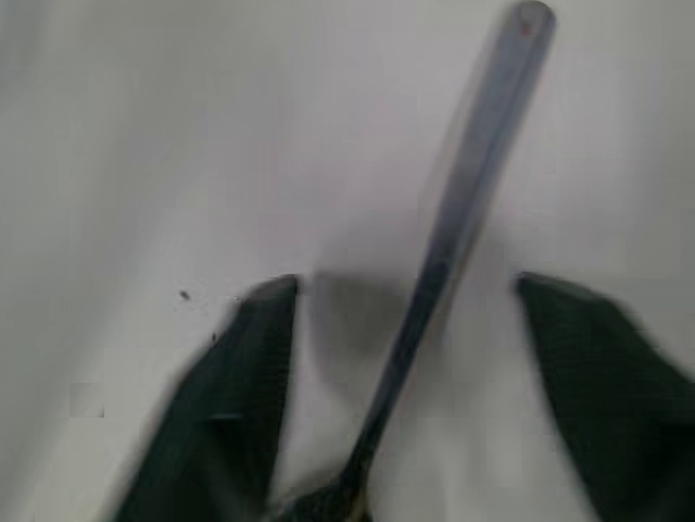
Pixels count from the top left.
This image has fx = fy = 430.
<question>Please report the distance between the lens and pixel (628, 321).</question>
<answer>7.3 centimetres</answer>
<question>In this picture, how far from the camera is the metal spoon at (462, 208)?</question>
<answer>10.0 centimetres</answer>
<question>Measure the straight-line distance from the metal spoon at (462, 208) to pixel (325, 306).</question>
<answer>4.0 centimetres</answer>
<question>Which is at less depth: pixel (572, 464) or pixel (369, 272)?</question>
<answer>pixel (572, 464)</answer>
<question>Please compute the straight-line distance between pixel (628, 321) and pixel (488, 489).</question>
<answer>5.0 centimetres</answer>
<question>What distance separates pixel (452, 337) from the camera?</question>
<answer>9.8 centimetres</answer>
